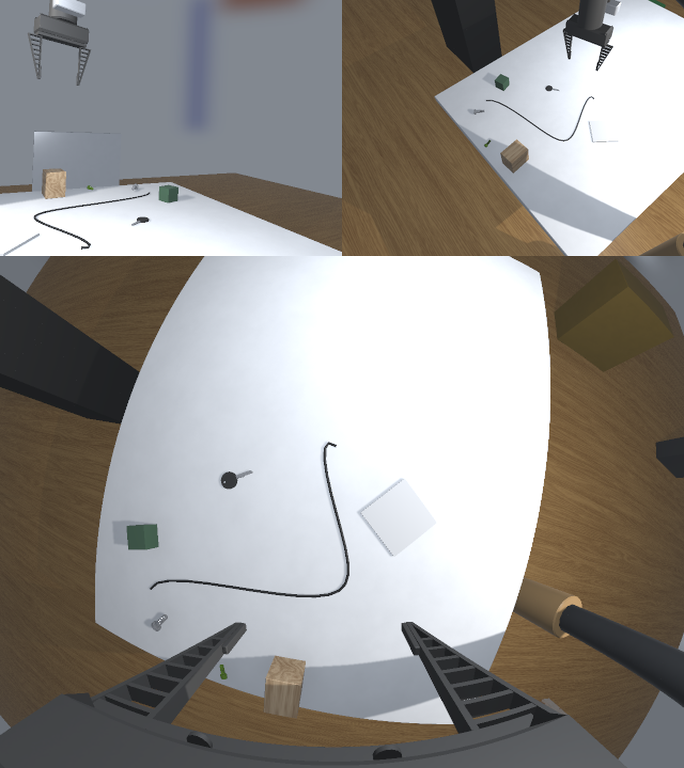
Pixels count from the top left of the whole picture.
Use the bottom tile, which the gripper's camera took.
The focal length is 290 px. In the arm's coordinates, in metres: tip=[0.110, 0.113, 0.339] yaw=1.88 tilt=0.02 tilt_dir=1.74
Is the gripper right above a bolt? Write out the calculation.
Bolt: at (223, 673)
Going straight down, the gripper lands at: (332, 546)
Gap right in the picture ≈ -0.192 m
Gap up in the picture ≈ -0.224 m
Picture right, in the arm's axes = (cos(yaw), sin(yaw)) = (cos(1.88), sin(1.88)) = (-0.304, 0.953)
Picture up, in the arm's axes = (-sin(yaw), cos(yaw)) = (-0.953, -0.304)
Move = gap right × picture right + gap up × picture up = -0.192 × (-0.304, 0.953) + (-0.224) × (-0.953, -0.304) = (0.272, -0.115) m
Target = tip + move = (0.110, 0.113) + (0.272, -0.115) = (0.382, -0.002) m
Length of the move = √(0.272² + (-0.115)²) = 0.295 m
Lined up (within 0.02 m)? 0.295 ≥ 0.02, so no
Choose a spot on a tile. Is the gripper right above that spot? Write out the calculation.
Tile: at (399, 518)
Going straight down, the gripper lands at: (332, 546)
Gap right in the picture ≈ 0.101 m
Gap up in the picture ≈ 0.041 m
Picture right, in the arm's axes = (cos(yaw), sin(yaw)) = (cos(1.88), sin(1.88)) = (-0.304, 0.953)
Picture up, in the arm's axes = (-sin(yaw), cos(yaw)) = (-0.953, -0.304)
Move = gap right × picture right + gap up × picture up = 0.101 × (-0.304, 0.953) + 0.041 × (-0.953, -0.304) = (-0.070, 0.084) m
Target = tip + move = (0.110, 0.113) + (-0.070, 0.084) = (0.040, 0.197) m
Length of the move = √((-0.070)² + 0.084²) = 0.109 m
Lined up (within 0.02 m)? 0.109 ≥ 0.02, so no
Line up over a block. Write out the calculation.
Block: at (283, 687)
Going straight down, the gripper lands at: (332, 546)
Gap right in the picture ≈ -0.072 m
Gap up in the picture ≈ -0.196 m
Picture right, in the arm's axes = (cos(yaw), sin(yaw)) = (cos(1.88), sin(1.88)) = (-0.304, 0.953)
Picture up, in the arm's axes = (-sin(yaw), cos(yaw)) = (-0.953, -0.304)
Move = gap right × picture right + gap up × picture up = -0.072 × (-0.304, 0.953) + (-0.196) × (-0.953, -0.304) = (0.209, -0.009) m
Target = tip + move = (0.110, 0.113) + (0.209, -0.009) = (0.319, 0.104) m
Length of the move = √(0.209² + (-0.009)²) = 0.209 m
Lined up to begin with (within 0.02 m)? 0.209 ≥ 0.02, so no
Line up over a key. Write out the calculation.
Key: at (232, 479)
Going straight down, the gripper lands at: (332, 546)
Gap right in the picture ≈ -0.149 m
Gap up in the picture ≈ 0.104 m
Picture right, in the arm's axes = (cos(yaw), sin(yaw)) = (cos(1.88), sin(1.88)) = (-0.304, 0.953)
Picture up, in the arm's axes = (-sin(yaw), cos(yaw)) = (-0.953, -0.304)
Move = gap right × picture right + gap up × picture up = -0.149 × (-0.304, 0.953) + 0.104 × (-0.953, -0.304) = (-0.054, -0.174) m
Target = tip + move = (0.110, 0.113) + (-0.054, -0.174) = (0.056, -0.061) m
Length of the move = √((-0.054)² + (-0.174)²) = 0.182 m
Lined up to begin with (within 0.02 m)? 0.182 ≥ 0.02, so no
